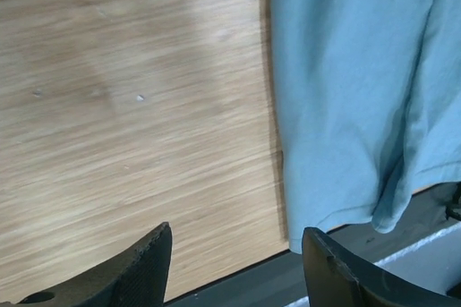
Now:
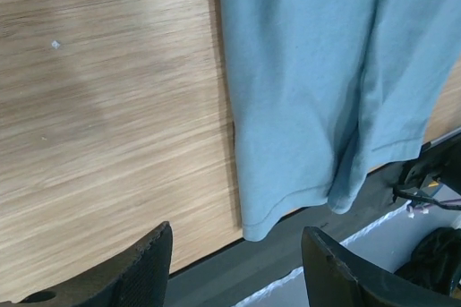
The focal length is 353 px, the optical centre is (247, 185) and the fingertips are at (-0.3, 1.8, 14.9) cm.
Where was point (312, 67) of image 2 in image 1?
[357, 102]
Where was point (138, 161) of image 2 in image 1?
[199, 184]
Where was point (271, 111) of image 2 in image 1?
[316, 143]
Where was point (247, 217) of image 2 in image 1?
[293, 231]
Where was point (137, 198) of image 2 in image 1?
[196, 213]
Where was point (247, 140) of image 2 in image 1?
[294, 167]
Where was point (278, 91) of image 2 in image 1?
[322, 126]
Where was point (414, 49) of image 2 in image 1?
out of view
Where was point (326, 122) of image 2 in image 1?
[371, 149]
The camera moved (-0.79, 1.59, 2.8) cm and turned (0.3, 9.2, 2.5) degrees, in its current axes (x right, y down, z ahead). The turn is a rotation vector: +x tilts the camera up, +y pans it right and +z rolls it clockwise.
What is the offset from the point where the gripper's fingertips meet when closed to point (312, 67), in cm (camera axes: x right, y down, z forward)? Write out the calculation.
Match in image 1: (357, 102)
Lens distortion: small
Corrected for the turn = (357, 102) rotated by (-0.3, -9.2, -2.5) degrees = (294, 103)
Disparity in y = 103 - 67 = 36 px
Pixels from centre = 103 - 185 = -82 px
Depth = (focal length * move down - pixels from centre * move ahead) / disparity = (353 * 1.59 - (-82) * 2.8) / 36 = (561.27 - (-229.6)) / 36 = 790.87 / 36 = 22.0 cm
Right of the camera = (x - centre x) * depth / focal length = (312 - 247) * 22.0 / 353 = 4.1 cm
Down from the camera = (y - centre y) * depth / focal length = (67 - 185) * 22.0 / 353 = -7.4 cm
Offset = (right, down, depth) - fingertips = (4.1, -7.4, 22.0) - (-0.3, 1.8, 14.9) = (4.4, -9.2, 7.1) cm
Is that point where the fingertips would close? no
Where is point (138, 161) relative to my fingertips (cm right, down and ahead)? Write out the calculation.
Match in image 1: (199, 184)
Lens distortion: small
Corrected for the turn = (199, 184) rotated by (-0.3, -9.2, -2.5) degrees = (140, 189)
Disparity in y = 189 - 161 = 28 px
Pixels from centre = 189 - 185 = 4 px
Depth = (focal length * move down - pixels from centre * move ahead) / disparity = (353 * 1.59 - 4 * 2.8) / 28 = (561.27 - 11.2) / 28 = 550.07 / 28 = 19.6 cm
Right of the camera = (x - centre x) * depth / focal length = (138 - 247) * 19.6 / 353 = -6.1 cm
Down from the camera = (y - centre y) * depth / focal length = (161 - 185) * 19.6 / 353 = -1.3 cm
Offset = (right, down, depth) - fingertips = (-6.1, -1.3, 19.6) - (-0.3, 1.8, 14.9) = (-5.8, -3.1, 4.7) cm
Is that point where the fingertips would close? no
